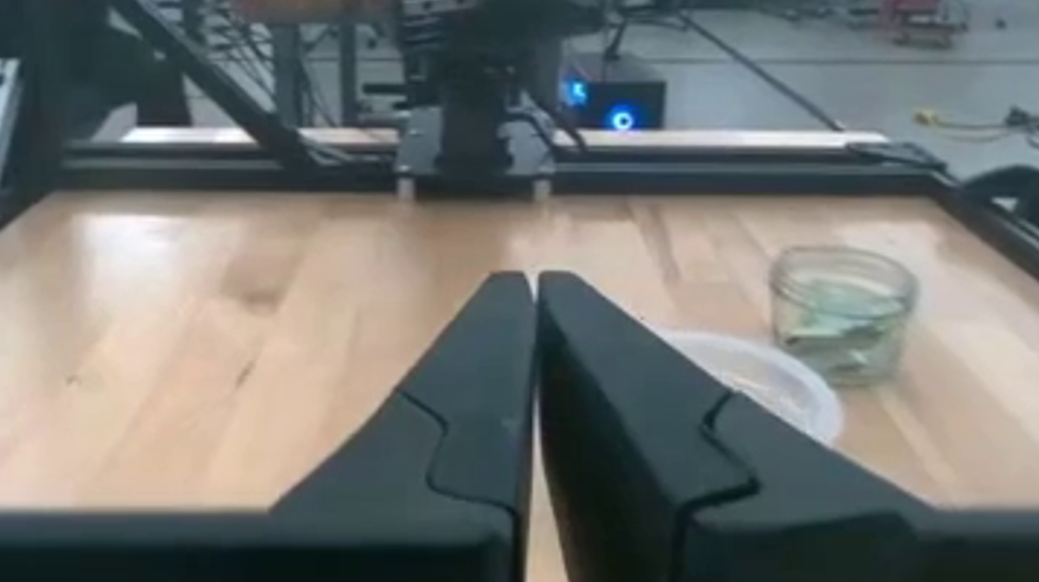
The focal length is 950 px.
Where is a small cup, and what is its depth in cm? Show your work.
Location: (845, 295)
Edges: (775, 317), (909, 317)
Size in the image = 909 - 775 = 134 px
Actual size ≈ 6.4 cm
Distance from the camera = focal length · actual size / size in the image = 950 · 6.4 / 134 = 45.4 cm
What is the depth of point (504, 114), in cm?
75.9
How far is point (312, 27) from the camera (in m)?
2.11
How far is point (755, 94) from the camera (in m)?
4.00
